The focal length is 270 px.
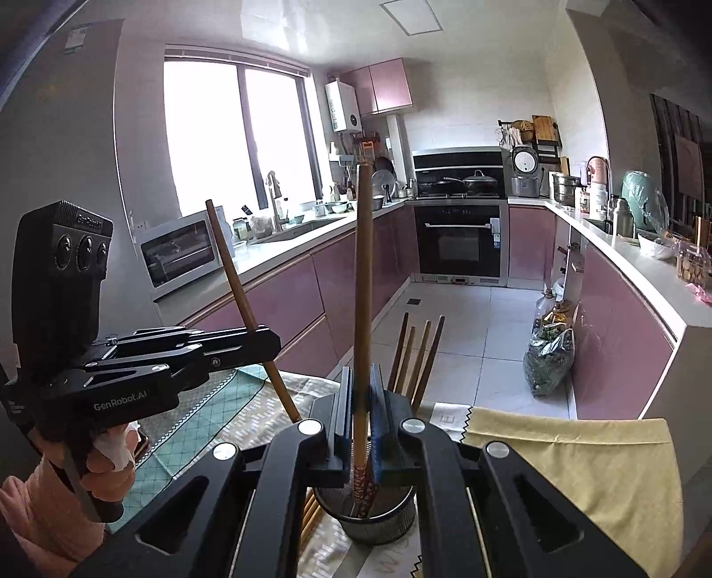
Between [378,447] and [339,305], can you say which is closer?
[378,447]

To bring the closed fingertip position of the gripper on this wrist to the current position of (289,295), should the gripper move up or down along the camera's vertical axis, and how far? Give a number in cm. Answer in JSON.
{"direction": "up", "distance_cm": 8.6}

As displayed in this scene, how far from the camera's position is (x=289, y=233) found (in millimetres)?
1620

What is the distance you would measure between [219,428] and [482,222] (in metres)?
2.251

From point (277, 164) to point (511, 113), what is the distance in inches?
87.50

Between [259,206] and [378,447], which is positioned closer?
[378,447]

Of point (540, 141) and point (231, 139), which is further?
point (540, 141)

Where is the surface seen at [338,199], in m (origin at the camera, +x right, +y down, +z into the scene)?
(-0.161, -0.949, 2.262)

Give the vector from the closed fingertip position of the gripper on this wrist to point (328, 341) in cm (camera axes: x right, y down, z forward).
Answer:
(-15.1, 13.6, 127.0)

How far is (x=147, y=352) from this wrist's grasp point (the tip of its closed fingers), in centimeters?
13.4

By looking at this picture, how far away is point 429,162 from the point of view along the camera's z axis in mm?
2346

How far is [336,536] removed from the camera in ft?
0.701

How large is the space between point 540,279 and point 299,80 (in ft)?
9.194

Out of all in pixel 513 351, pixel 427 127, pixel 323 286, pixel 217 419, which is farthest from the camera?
pixel 427 127

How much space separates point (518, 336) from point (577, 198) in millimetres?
1024

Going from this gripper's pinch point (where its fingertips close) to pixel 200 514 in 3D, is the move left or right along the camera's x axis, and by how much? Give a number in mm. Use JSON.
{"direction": "left", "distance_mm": 38}

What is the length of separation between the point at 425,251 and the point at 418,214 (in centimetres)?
34.5

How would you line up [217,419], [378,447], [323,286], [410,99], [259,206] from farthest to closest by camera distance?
1. [410,99]
2. [259,206]
3. [323,286]
4. [217,419]
5. [378,447]

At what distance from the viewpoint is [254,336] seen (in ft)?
0.453

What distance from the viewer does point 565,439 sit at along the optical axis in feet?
0.796

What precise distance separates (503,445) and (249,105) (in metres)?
2.223

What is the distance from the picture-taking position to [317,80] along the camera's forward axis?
1836mm

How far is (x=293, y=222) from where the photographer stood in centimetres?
176.5

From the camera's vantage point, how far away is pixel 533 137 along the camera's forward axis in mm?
1774

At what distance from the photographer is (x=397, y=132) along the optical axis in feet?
7.726

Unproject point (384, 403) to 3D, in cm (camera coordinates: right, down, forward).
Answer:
(1.0, 3.4, 9.2)

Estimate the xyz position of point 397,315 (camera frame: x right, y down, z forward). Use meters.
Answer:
(0.308, 0.062, 2.076)
